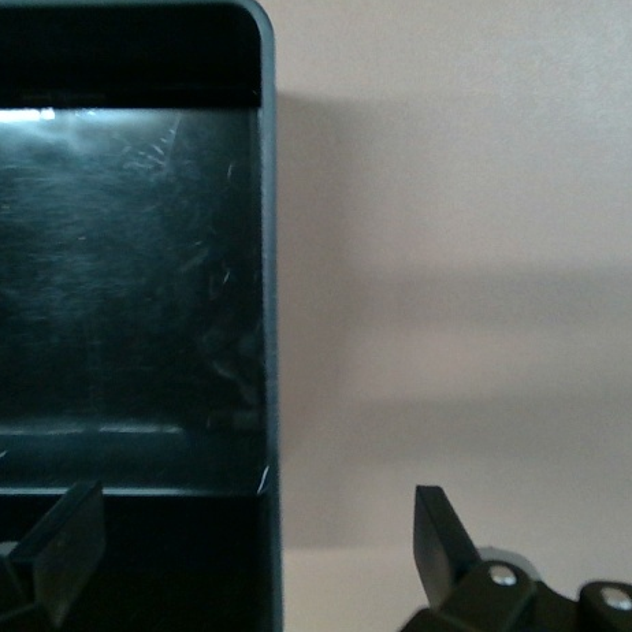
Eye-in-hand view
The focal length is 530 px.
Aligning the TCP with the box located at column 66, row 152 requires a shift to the left.
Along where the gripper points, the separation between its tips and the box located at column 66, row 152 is 11 centimeters.
